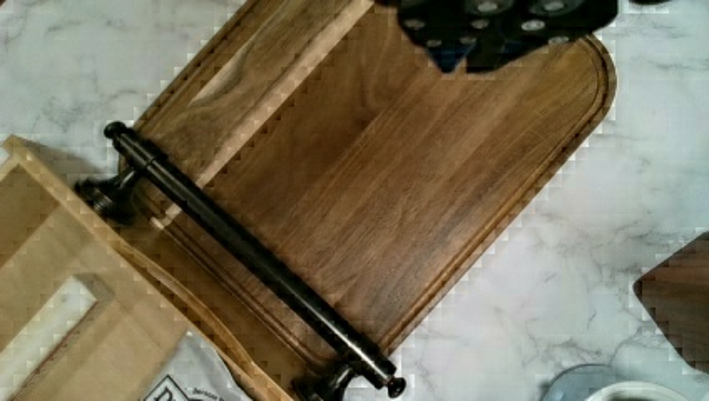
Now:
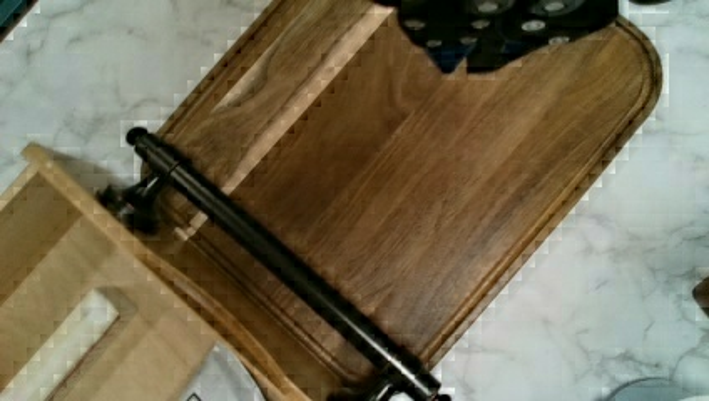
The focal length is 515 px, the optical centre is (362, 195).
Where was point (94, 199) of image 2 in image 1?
[72, 192]
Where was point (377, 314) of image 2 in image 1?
[342, 303]
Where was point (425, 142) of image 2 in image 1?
[392, 141]
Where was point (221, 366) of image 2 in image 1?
[195, 352]
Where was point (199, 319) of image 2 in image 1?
[172, 306]
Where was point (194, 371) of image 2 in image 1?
[168, 356]
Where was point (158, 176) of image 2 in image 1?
[134, 170]
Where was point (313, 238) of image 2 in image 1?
[284, 229]
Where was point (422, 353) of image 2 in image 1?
[382, 339]
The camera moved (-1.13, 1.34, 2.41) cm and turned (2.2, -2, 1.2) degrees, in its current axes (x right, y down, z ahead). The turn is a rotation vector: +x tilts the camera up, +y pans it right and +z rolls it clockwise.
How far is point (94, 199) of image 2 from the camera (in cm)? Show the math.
In image 1: (72, 192)
Lens distortion: small
Without the rotation = (72, 192) rotated by (-2.2, 2, -1.2) degrees = (95, 217)
Disparity in y = 217 - 199 = 18 px
Pixels from centre = 217 - 195 = 22 px
Depth = (focal length × move down - pixels from centre × move ahead) / disparity = (515 × 1.34 - 22 × 2.41) / 18 = (690.1 - 53.02) / 18 = 637.08 / 18 = 35.4 cm
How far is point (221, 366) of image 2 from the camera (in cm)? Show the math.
In image 1: (195, 352)
Lens distortion: small
Without the rotation = (195, 352) rotated by (-2.2, 2, -1.2) degrees = (216, 375)
Disparity in y = 375 - 366 = 9 px, too small to triangulate
Estimated depth ≈ 40.0 cm
